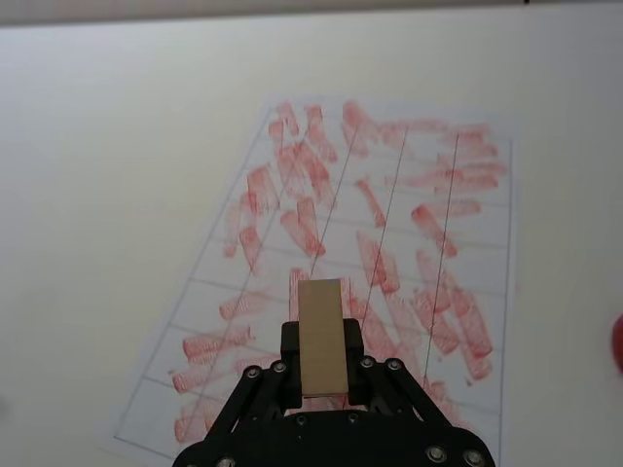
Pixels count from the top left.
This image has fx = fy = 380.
How far from the camera would you say pixel (x=191, y=244) is? Use centimetres. Number only.
26.5

Could you check which is nearer to the camera, the paper at (x=438, y=194) or the stamp at (x=322, y=334)?
stamp

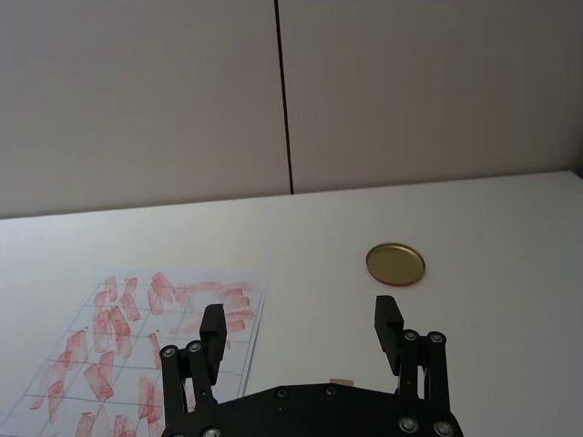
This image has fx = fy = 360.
How far from the camera would you say pixel (x=518, y=45) is? Use centimetres. Number only.
41.8

Could you check which is nearer to the camera, pixel (x=301, y=137) or the flat gold disc at (x=394, y=264)?
flat gold disc at (x=394, y=264)

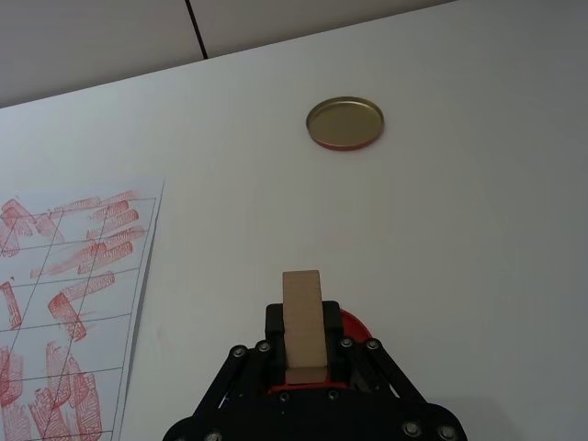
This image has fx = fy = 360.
How far from the camera would you say the stamp at (x=303, y=323) is? Use centimetres. Number only.
15.3

Could you check which is nearer to the camera, pixel (x=493, y=112) or pixel (x=314, y=17)?
pixel (x=493, y=112)

